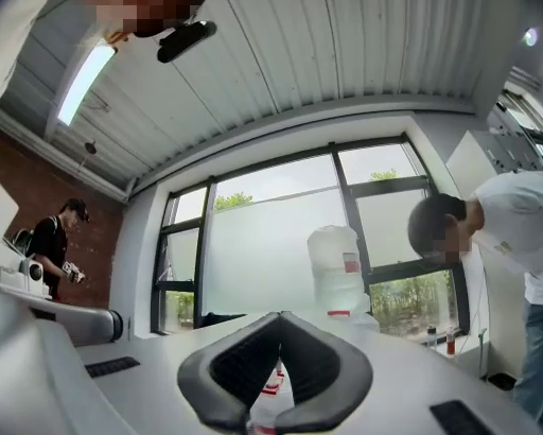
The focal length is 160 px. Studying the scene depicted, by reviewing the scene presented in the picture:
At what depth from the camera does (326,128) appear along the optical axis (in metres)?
1.592

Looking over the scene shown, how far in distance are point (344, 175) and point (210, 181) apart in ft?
5.883

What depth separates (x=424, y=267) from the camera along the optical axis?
36.65 inches

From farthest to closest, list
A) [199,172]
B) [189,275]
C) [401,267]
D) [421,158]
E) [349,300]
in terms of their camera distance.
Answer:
1. [199,172]
2. [189,275]
3. [421,158]
4. [401,267]
5. [349,300]

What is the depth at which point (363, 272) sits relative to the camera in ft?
3.743

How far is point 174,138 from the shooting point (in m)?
2.007

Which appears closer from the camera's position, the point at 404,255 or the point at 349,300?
the point at 349,300

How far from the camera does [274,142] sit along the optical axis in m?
1.804

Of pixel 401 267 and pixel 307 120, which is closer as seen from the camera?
pixel 401 267

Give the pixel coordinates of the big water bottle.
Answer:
(336,266)

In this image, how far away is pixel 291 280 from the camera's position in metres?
1.423

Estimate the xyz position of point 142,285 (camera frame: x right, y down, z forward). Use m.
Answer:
(-1.862, 0.922, 1.845)

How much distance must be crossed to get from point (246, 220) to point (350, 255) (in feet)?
4.423

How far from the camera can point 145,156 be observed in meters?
2.220

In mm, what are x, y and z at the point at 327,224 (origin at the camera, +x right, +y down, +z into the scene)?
(540, 62, 1499)

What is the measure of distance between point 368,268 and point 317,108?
1.693 metres

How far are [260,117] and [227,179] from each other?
942 millimetres

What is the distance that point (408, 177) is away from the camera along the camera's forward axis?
1.281 metres
